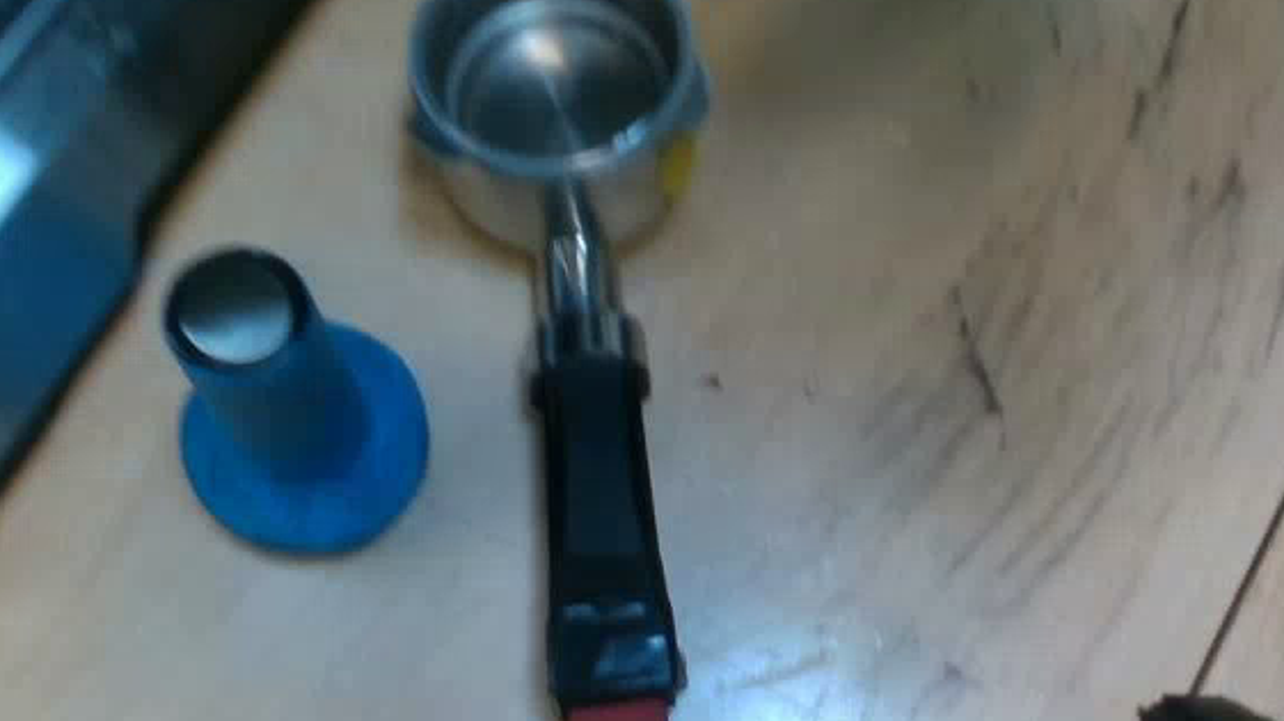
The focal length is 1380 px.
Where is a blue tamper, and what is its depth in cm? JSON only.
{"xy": [289, 410], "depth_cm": 25.0}
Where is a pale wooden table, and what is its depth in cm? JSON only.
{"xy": [1021, 387], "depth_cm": 31.6}
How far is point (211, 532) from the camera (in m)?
0.296
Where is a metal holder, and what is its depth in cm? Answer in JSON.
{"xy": [603, 479], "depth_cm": 27.8}
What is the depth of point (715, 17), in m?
0.335
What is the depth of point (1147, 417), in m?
0.316
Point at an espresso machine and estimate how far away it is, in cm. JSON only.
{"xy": [37, 181], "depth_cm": 26.1}
